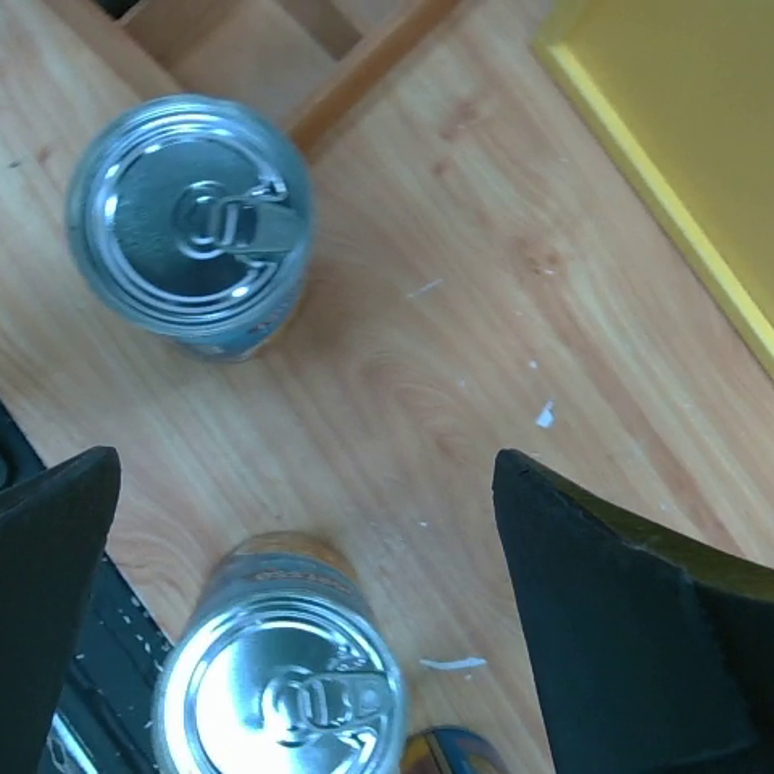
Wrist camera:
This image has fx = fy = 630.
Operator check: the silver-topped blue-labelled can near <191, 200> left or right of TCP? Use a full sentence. Aligning the TCP with the silver-topped blue-labelled can near <191, 200> requires a shift to the left.
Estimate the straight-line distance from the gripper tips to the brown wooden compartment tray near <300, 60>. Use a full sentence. The gap from the gripper tips to the brown wooden compartment tray is around 0.263m.
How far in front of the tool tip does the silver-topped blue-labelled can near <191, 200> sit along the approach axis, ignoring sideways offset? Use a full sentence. Measured along the approach axis, the fingertips are short of the silver-topped blue-labelled can near <191, 200> by 0.107m.
